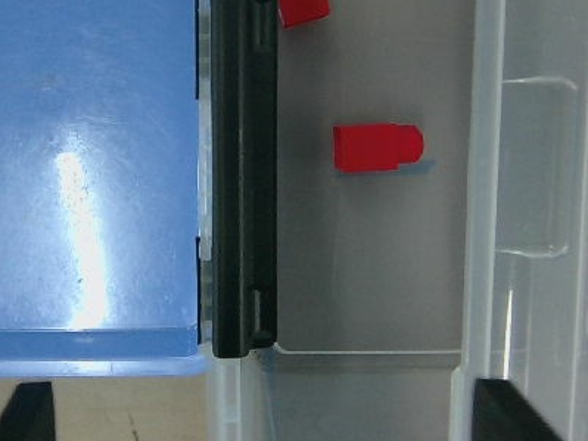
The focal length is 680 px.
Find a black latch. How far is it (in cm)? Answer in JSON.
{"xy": [242, 6], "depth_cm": 31.7}
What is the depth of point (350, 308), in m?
0.501
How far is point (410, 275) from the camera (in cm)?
49.8
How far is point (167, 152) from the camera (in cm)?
49.5
